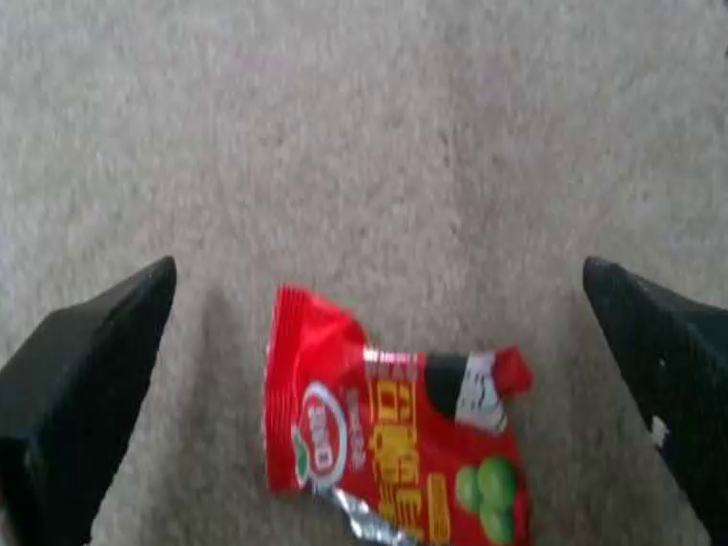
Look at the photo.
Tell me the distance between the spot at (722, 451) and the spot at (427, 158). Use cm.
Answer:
9.8 cm.
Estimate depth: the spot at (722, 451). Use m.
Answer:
0.080 m.
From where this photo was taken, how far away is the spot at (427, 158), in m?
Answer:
0.154 m.
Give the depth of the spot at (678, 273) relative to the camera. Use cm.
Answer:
15.1 cm.
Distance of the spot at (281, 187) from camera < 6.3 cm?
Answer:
No.
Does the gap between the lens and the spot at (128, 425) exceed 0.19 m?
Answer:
No.
